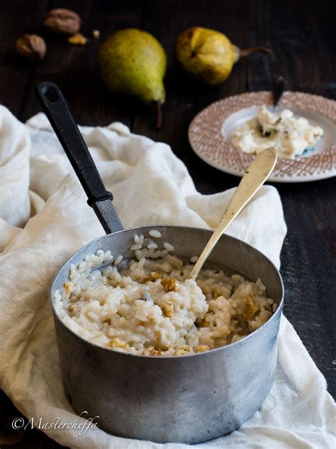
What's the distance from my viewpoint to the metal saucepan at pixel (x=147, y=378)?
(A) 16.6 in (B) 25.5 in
B
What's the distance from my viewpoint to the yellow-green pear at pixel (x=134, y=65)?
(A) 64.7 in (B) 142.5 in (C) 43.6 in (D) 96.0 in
C
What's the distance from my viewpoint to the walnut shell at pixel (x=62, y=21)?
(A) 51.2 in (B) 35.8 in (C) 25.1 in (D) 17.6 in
A
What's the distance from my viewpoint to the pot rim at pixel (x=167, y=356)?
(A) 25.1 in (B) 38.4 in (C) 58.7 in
A
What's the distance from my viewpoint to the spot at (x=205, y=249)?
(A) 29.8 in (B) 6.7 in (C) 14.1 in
A
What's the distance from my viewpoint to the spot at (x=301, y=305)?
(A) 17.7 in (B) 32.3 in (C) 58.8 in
B
